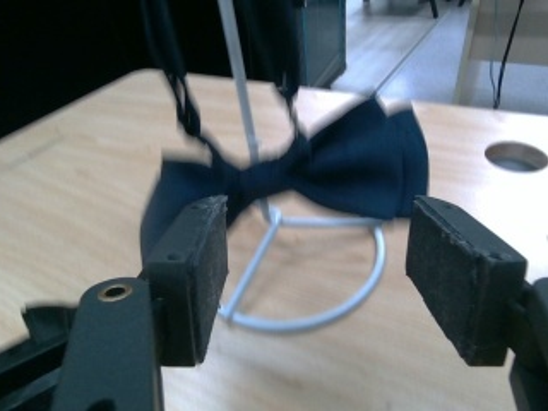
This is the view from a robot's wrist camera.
Where along the depth axis is the spot at pixel column 166, row 129, counting from the camera?
(A) 67 cm
(B) 103 cm
(C) 44 cm
Answer: (C) 44 cm
what depth is the spot at pixel column 238, row 72 at
(A) 42 cm
(B) 19 cm
Answer: (B) 19 cm
How far apart are the spot at pixel column 315, row 38 and the spot at pixel column 238, row 72 in real space, point to point?
(A) 154 cm
(B) 91 cm
Answer: (A) 154 cm
For the spot at pixel column 189, row 148 and the spot at pixel column 315, row 38, whose distance to the camera is larger?
(A) the spot at pixel column 189, row 148
(B) the spot at pixel column 315, row 38
Answer: (B) the spot at pixel column 315, row 38
What's the distance to the spot at pixel column 480, row 84 from the camera position?
(A) 79 cm
(B) 172 cm
Answer: (B) 172 cm
